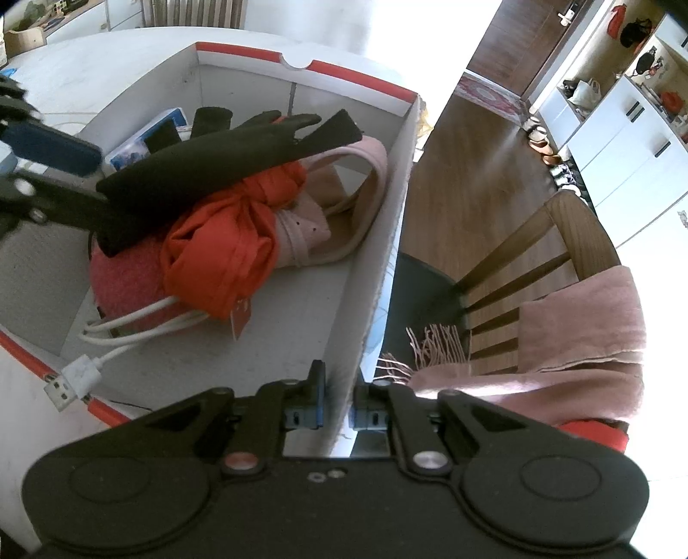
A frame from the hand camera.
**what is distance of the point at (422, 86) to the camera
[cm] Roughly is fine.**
107 cm

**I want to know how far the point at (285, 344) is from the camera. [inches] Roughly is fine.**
9 in

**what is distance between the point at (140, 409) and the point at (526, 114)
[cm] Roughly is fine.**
308 cm

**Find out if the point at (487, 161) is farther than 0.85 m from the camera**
yes

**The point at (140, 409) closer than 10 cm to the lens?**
no

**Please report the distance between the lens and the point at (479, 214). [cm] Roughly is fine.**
143 cm

